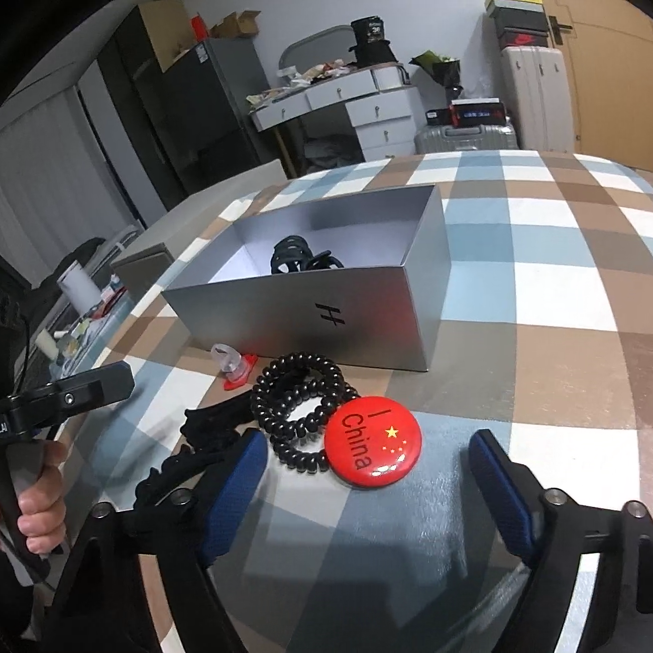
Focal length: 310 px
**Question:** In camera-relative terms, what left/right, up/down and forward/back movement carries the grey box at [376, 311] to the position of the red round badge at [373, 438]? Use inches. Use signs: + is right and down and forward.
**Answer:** (+0, +2, +0)

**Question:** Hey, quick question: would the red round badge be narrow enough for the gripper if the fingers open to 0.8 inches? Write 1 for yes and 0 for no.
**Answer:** 0

